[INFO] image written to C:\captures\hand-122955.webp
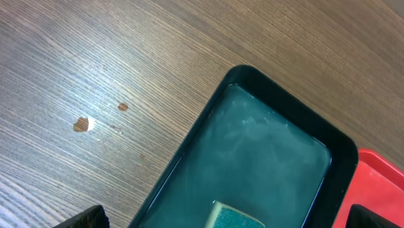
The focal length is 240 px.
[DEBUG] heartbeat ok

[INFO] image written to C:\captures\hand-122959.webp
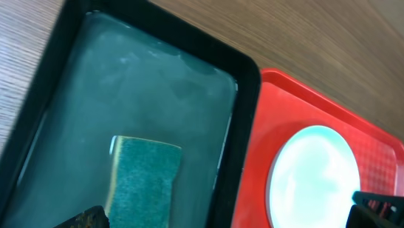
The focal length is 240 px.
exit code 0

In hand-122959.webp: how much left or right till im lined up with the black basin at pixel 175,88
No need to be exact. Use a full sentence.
Centering the tool tip on the black basin at pixel 175,88 calls for a sideways translation of 0.05 m to the left.
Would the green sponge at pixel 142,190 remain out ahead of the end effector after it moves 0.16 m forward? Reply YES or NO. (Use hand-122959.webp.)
NO.
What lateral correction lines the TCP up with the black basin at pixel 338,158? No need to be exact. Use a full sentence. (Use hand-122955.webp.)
The side-to-side move that centers the gripper on the black basin at pixel 338,158 is 0.14 m to the right.
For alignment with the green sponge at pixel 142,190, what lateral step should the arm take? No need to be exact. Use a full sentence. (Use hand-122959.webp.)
Taken left-right from the claw, the green sponge at pixel 142,190 is located 0.07 m to the left.
